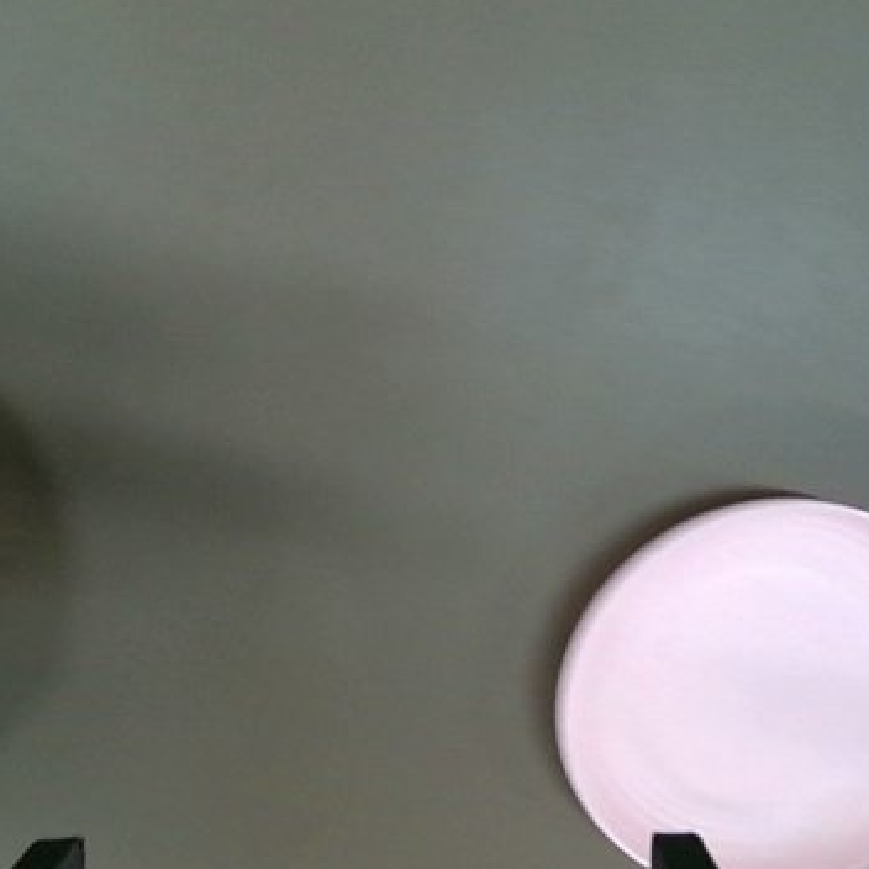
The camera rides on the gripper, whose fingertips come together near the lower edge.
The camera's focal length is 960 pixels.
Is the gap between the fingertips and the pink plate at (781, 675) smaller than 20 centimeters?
no
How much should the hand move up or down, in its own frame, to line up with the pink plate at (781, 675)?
5.2 centimeters down
